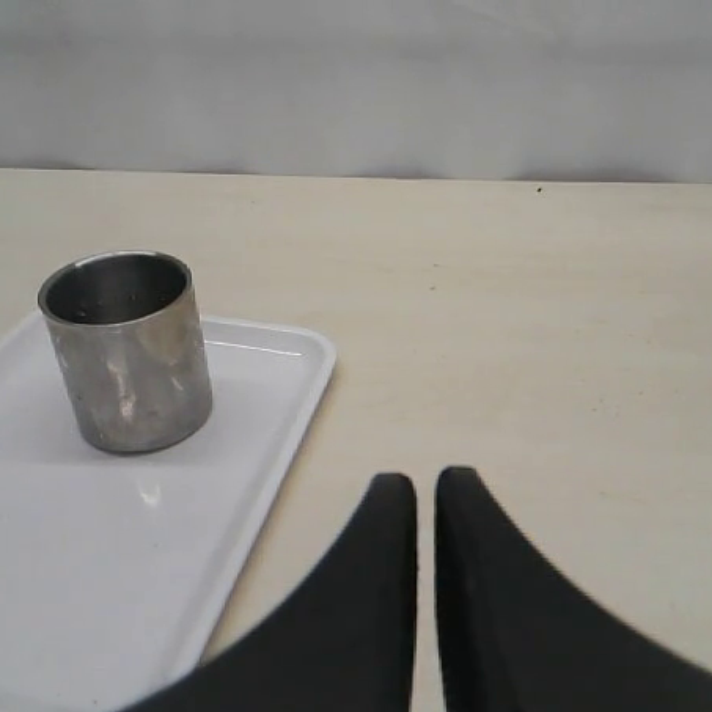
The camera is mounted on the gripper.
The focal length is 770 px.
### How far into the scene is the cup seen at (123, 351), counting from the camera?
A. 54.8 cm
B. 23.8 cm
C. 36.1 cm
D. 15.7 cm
C. 36.1 cm

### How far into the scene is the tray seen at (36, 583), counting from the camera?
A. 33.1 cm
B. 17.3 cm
A. 33.1 cm

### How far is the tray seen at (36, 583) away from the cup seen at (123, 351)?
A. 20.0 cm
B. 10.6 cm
B. 10.6 cm

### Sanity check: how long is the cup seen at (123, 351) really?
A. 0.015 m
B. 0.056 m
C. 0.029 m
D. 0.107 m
D. 0.107 m

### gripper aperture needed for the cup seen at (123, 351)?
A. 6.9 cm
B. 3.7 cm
A. 6.9 cm

